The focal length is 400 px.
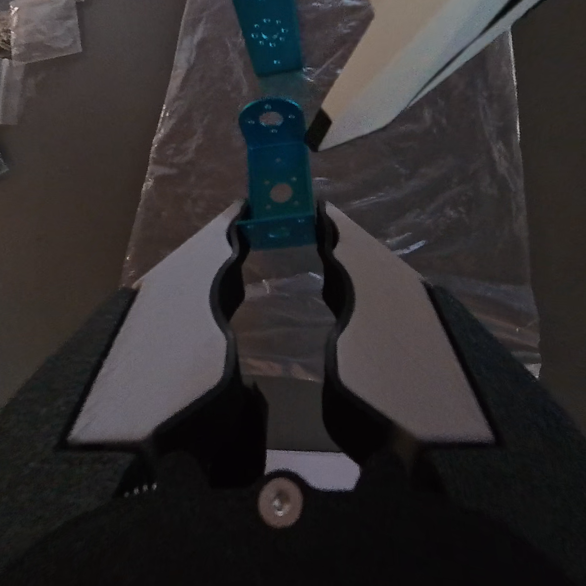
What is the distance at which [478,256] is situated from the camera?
0.166 metres

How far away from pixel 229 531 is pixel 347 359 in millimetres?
36

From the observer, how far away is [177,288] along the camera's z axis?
93mm

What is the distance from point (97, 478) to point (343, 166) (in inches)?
6.19

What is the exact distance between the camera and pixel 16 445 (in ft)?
0.211

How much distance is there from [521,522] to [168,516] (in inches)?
1.83

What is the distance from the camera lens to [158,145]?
19.8cm

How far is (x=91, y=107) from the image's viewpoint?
209 mm

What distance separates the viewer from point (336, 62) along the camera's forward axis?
194 millimetres

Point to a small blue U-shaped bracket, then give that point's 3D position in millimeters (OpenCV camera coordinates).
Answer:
(277, 174), at (-6, -45, 143)

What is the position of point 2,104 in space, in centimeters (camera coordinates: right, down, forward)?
(-16.7, -10.9, 21.5)

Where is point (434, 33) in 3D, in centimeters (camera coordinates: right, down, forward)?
(2.9, -5.4, 7.7)

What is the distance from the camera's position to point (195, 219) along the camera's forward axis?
186 millimetres

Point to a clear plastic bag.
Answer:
(429, 205)

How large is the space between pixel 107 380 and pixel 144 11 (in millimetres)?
243

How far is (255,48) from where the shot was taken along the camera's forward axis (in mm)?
179
